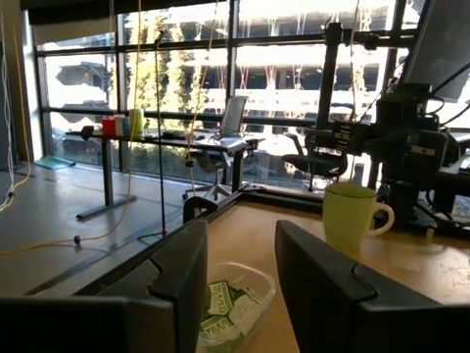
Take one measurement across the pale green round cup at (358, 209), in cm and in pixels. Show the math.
Physical size ≈ 11.0 cm
Edge pixels: (358, 185), (358, 246)
Apparent size = 246 - 185 = 61 px
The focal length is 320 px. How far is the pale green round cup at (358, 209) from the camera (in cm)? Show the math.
Depth = focal length × physical size / apparent size = 320 × 11.0 / 61 = 57.7 cm
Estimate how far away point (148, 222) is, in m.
2.719
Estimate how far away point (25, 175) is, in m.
3.954
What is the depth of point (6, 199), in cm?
308.4
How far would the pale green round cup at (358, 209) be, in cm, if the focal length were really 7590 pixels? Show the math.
Depth = focal length × physical size / apparent size = 7590 × 11.0 / 61 = 1368.7 cm
